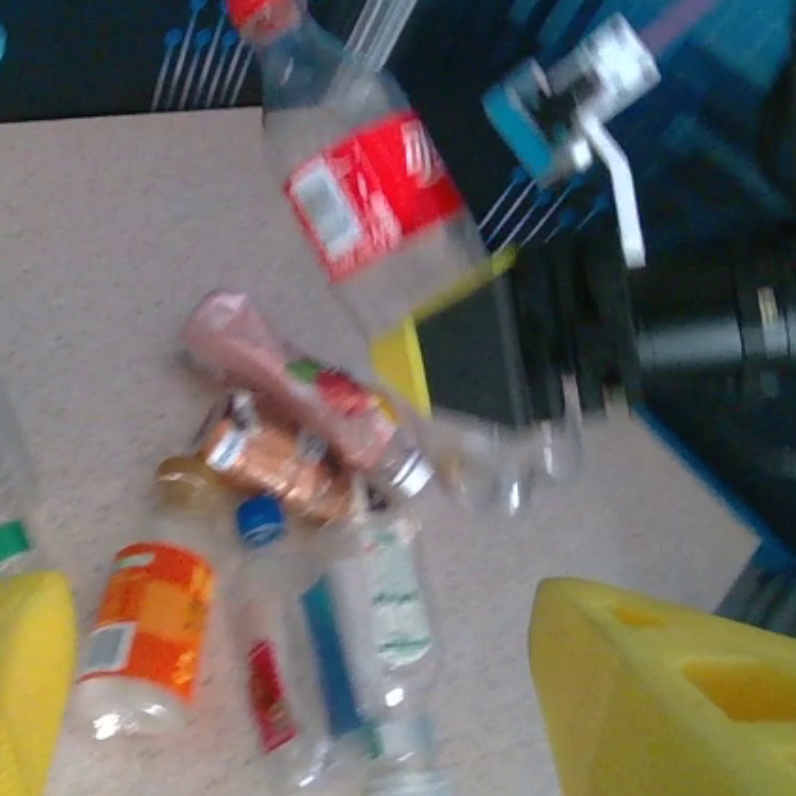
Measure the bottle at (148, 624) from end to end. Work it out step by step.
True size ≈ 15.6 cm
Endpoints: (123, 733), (188, 458)
Apparent size = √((188 - 123)² + (733 - 458)²) = 283 px
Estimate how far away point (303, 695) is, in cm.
42.8
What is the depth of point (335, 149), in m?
0.28
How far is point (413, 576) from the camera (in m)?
0.43
